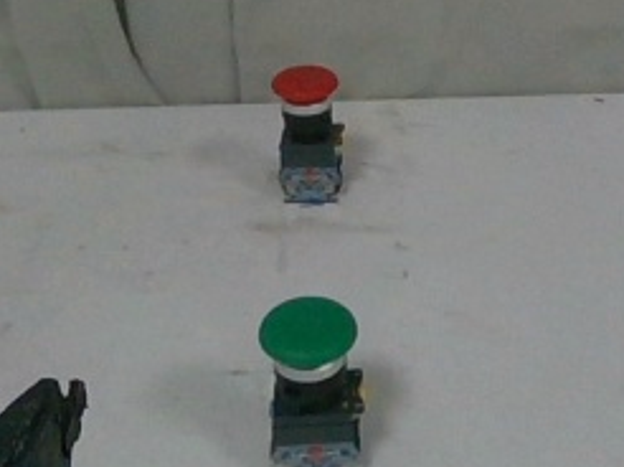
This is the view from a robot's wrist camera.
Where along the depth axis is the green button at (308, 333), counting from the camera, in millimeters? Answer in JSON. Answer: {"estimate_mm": 396}
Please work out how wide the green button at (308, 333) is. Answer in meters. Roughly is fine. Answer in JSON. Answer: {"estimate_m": 0.04}
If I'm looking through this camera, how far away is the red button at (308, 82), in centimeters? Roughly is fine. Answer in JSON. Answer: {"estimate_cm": 58}
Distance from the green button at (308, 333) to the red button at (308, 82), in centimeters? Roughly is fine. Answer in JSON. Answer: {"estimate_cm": 22}
